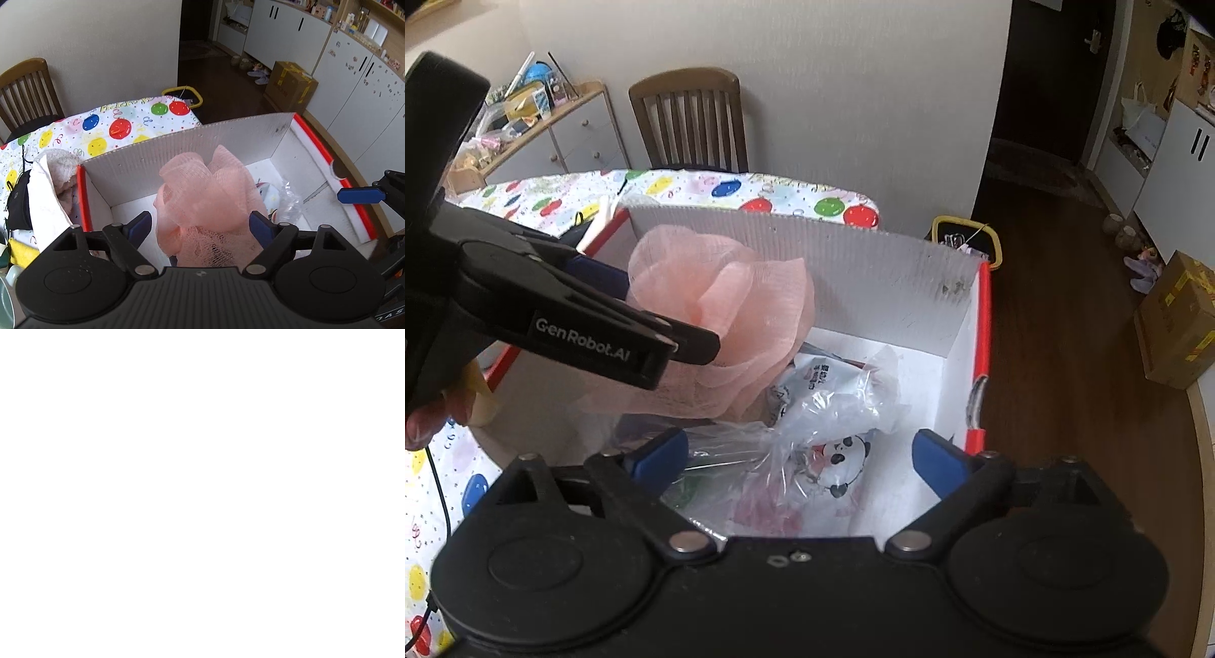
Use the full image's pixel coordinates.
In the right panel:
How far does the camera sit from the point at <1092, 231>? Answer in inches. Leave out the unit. 62.5
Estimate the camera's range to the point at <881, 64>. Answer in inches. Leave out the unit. 32.0
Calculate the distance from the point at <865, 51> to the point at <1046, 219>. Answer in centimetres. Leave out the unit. 140.6
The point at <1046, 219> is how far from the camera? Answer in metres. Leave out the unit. 1.624
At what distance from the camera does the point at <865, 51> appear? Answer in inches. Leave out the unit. 31.1
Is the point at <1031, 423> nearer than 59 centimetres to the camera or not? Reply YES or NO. NO
